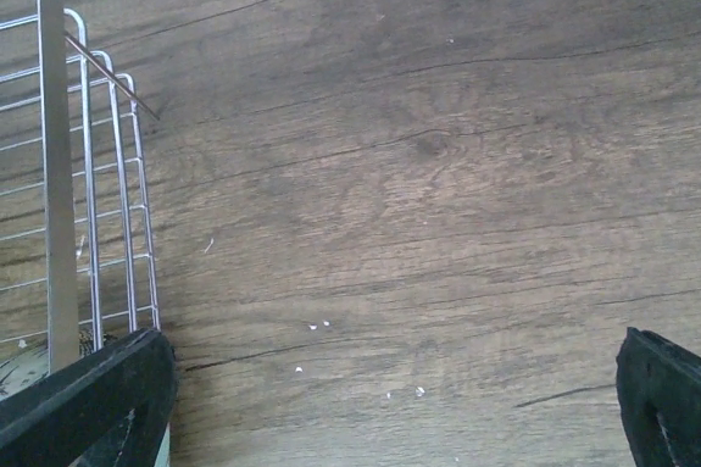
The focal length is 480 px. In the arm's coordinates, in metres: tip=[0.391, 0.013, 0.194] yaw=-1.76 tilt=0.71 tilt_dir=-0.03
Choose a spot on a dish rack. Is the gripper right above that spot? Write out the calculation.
Dish rack: pixel (66, 95)
Spot straight below the gripper: (438, 329)
Gap right in the image ≈ -0.156 m
Gap up in the image ≈ 0.101 m
Image right, in the arm's axes = (cos(yaw), sin(yaw)) = (cos(-1.76), sin(-1.76)) = (-0.188, -0.982)
Image up, in the arm's axes = (-sin(yaw), cos(yaw)) = (0.982, -0.188)
Move = gap right · image right + gap up · image up = -0.156 · (-0.188, -0.982) + 0.101 · (0.982, -0.188) = (0.129, 0.134) m
Goal = tip + move = (0.391, 0.013) + (0.129, 0.134) = (0.520, 0.147) m
Distance to move = √(0.129² + 0.134²) = 0.186 m
Lined up (within 0.02 m)? 0.186 ≥ 0.02, so no
